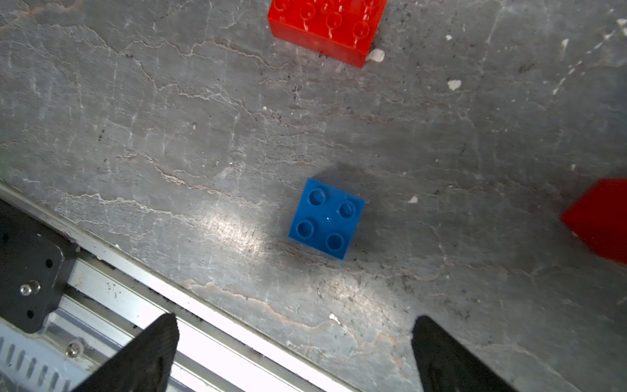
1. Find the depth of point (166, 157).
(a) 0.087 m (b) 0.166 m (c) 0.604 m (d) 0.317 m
b
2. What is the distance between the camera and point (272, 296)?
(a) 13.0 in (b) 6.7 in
b
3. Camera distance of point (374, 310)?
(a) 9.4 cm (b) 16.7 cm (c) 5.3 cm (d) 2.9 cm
b
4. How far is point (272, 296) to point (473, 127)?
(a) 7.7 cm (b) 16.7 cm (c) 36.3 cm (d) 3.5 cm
b
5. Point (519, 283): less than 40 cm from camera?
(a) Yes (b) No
a
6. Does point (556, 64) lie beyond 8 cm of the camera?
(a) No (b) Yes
b
